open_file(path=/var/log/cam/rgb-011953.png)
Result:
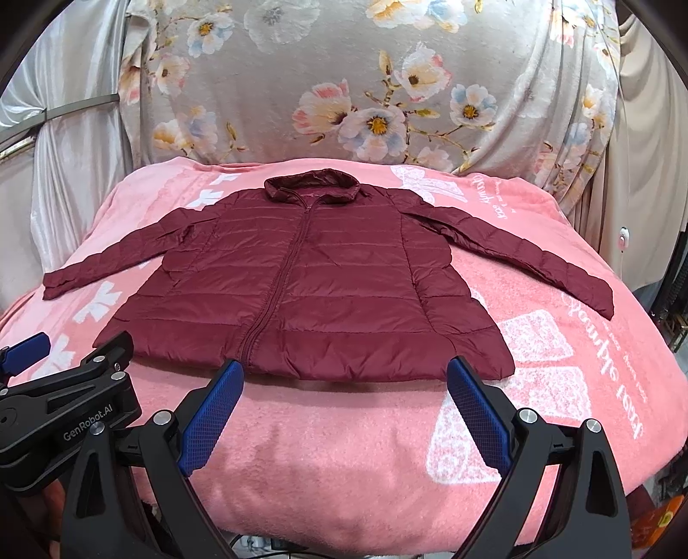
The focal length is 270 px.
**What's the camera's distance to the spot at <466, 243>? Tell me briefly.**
Looks like 44 centimetres.

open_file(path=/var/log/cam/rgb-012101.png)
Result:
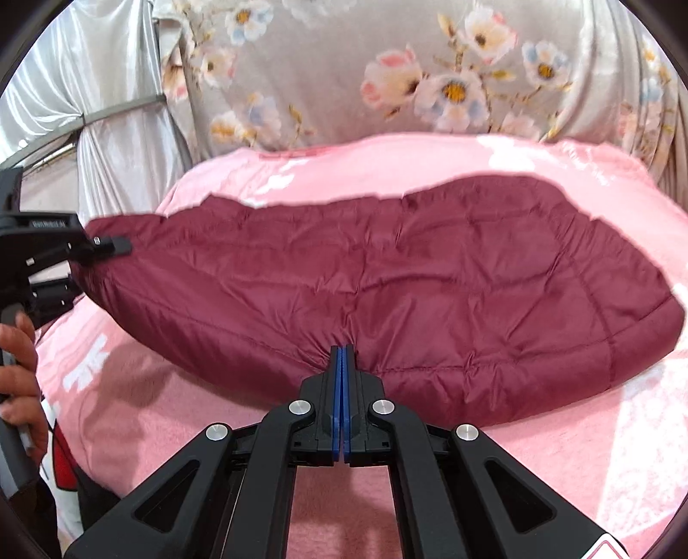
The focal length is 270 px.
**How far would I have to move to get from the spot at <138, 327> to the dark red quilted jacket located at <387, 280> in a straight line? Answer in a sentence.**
I'd say 16 centimetres.

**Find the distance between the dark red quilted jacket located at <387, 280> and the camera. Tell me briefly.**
16 centimetres.

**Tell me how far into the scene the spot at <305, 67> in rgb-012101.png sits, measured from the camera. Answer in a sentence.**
I'd say 54 centimetres.

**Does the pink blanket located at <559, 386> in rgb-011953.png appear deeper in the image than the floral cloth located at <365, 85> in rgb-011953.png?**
No.

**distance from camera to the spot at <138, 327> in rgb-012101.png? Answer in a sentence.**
It's roughly 13 centimetres from the lens.

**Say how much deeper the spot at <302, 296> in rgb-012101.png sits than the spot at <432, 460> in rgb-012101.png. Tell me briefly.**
By about 10 centimetres.

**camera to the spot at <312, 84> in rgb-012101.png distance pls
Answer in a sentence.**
I'd estimate 58 centimetres.

